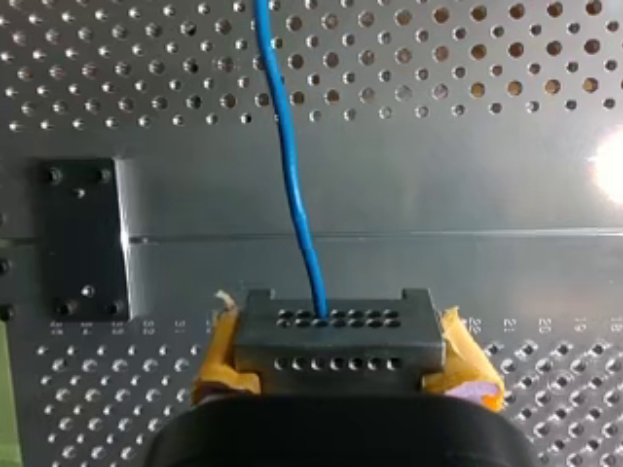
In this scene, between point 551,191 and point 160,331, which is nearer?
point 551,191

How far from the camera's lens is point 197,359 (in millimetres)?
367

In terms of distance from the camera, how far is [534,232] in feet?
1.088

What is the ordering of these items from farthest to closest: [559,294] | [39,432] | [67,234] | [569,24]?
[39,432] → [67,234] → [559,294] → [569,24]

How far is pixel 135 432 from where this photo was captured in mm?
379

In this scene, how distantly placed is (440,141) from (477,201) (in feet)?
0.133

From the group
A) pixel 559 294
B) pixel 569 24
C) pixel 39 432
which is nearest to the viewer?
pixel 569 24

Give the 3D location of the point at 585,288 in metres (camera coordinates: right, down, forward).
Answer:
(0.157, 0.032, 0.333)

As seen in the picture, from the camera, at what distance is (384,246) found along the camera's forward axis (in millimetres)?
343

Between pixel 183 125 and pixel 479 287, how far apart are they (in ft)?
0.646

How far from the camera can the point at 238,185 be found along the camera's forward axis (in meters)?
0.347

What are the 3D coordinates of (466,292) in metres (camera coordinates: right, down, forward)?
(0.091, 0.035, 0.341)

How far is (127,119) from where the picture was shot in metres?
0.349

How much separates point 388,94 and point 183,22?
0.400 feet

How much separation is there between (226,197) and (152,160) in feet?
0.160

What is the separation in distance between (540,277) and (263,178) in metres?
0.170

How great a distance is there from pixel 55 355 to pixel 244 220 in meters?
0.152

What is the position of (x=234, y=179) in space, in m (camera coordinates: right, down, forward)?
(-0.045, -0.031, 0.347)

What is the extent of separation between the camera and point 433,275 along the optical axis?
0.342 metres

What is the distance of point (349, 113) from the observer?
0.336 meters

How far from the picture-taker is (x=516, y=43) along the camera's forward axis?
0.319 metres

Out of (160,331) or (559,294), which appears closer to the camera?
(559,294)

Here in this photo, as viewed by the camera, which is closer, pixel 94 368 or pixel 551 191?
pixel 551 191
